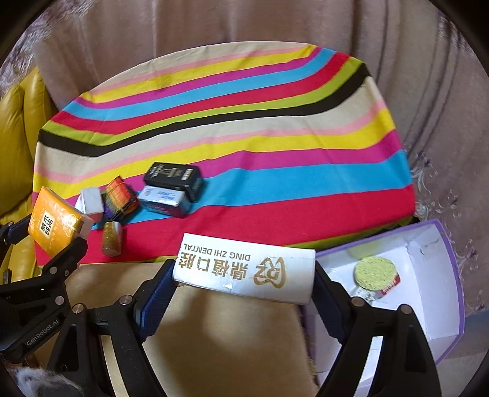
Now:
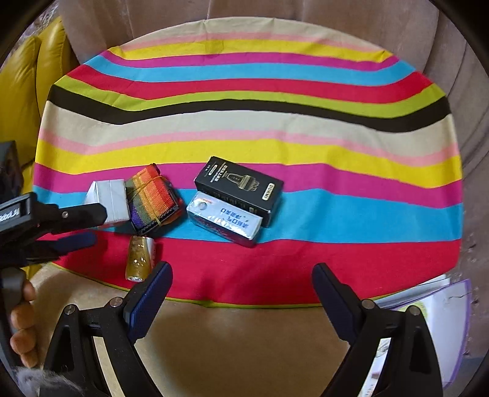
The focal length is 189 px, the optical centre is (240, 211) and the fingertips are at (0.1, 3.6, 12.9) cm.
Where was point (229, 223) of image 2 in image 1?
[163, 199]
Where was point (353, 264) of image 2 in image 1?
[270, 218]
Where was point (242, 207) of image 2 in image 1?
[172, 188]
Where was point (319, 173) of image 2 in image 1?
[237, 158]
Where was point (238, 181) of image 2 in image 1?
[168, 172]
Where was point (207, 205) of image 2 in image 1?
[150, 192]
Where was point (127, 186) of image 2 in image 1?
[102, 193]
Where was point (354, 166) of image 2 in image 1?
[273, 146]
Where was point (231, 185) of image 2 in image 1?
[163, 176]
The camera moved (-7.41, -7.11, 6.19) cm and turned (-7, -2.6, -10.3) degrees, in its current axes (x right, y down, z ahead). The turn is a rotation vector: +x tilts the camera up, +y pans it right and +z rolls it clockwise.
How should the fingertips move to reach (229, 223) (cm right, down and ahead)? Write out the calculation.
Same point in image 1: (163, 199)
Lens distortion: small
Corrected for the turn = (163, 199) rotated by (7, 2.6, 10.3) degrees = (177, 163)
Disparity in y = 163 - 223 = -60 px
Pixels from centre = 163 - 211 = -48 px
Depth = (focal length * move down - pixels from centre * move ahead) / disparity = (189 * (-7.11) - (-48) * 6.19) / (-60) = (-1343.79 - (-297.12)) / (-60) = -1046.67 / (-60) = 17.4 cm
Right of the camera = (x - centre x) * depth / focal length = (229 - 240) * 17.4 / 189 = -1.0 cm
Down from the camera = (y - centre y) * depth / focal length = (223 - 211) * 17.4 / 189 = 1.1 cm
Offset = (right, down, depth) - fingertips = (-1.0, 1.1, 17.4) - (0.1, 3.6, 12.9) = (-1.1, -2.5, 4.5) cm
Between the fingers? no
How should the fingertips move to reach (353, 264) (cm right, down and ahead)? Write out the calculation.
Same point in image 1: (270, 218)
Lens distortion: too large to triangulate
Depth ~ 17.5 cm
Right of the camera ~ 12.3 cm
Down from the camera ~ 5.9 cm
Offset = (right, down, depth) - fingertips = (12.3, 5.9, 17.5) - (0.1, 3.6, 12.9) = (12.2, 2.3, 4.6) cm
Between the fingers? no
